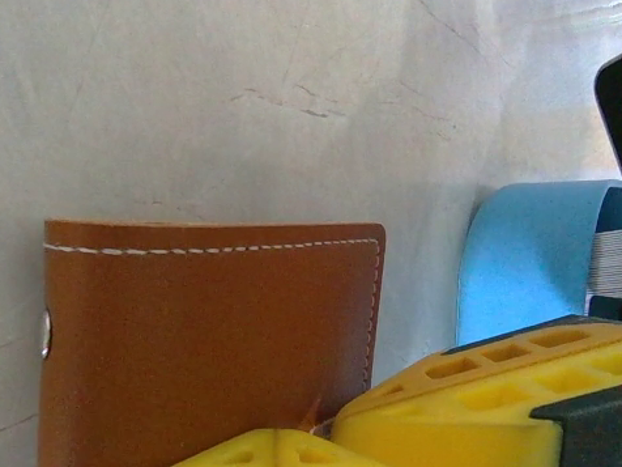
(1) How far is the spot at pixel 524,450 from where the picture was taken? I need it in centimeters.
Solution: 7.4 centimeters
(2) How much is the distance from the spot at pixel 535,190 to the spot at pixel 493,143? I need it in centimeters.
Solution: 3.5 centimeters
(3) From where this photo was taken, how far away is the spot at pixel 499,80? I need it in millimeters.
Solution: 223 millimeters
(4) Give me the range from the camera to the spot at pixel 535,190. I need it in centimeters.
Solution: 19.3 centimeters
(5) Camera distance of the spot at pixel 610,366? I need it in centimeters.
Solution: 9.4 centimeters
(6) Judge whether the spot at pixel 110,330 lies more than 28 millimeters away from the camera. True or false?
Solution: True
